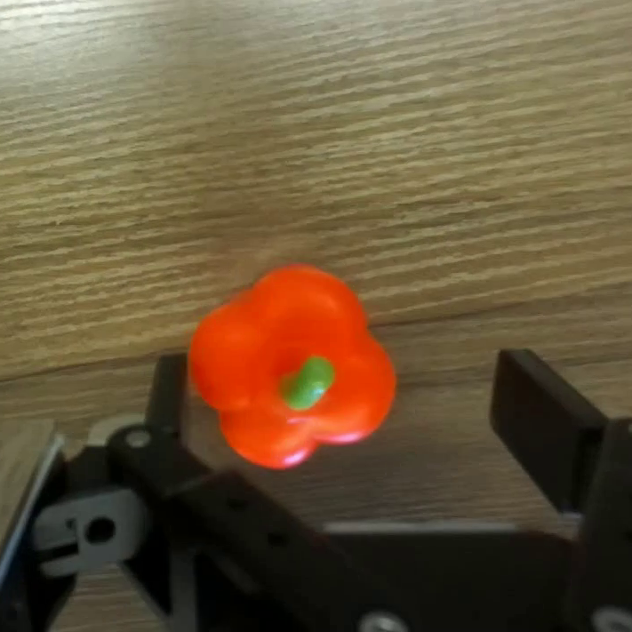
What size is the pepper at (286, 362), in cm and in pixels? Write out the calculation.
Real size ≈ 4.7 cm
Opposite edges: (248, 289), (329, 444)
Apparent size = √((329 − 248)² + (444 − 289)²) = 175 px
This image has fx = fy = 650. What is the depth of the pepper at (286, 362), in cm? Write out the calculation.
Distance = focal length × real size ÷ apparent size = 650 × 4.7 ÷ 175 = 17.5 cm
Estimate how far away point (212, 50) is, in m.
0.197
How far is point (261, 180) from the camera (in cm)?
20.6
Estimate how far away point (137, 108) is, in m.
0.202
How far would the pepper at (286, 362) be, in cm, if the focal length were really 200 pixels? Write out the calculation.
Distance = focal length × real size ÷ apparent size = 200 × 4.7 ÷ 175 = 5.4 cm
